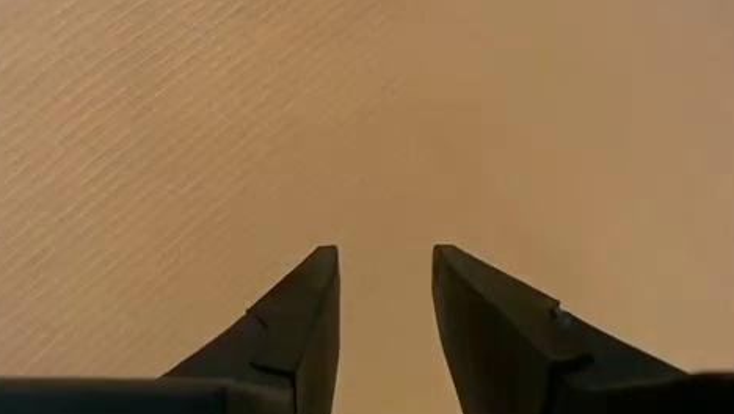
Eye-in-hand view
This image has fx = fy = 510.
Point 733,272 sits 0.260 meters from the camera.
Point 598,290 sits 0.233 meters from the camera.
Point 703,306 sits 0.256 meters from the camera.
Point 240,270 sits 0.178 meters from the camera.
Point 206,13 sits 0.164 meters from the camera.
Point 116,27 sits 0.156 meters from the camera.
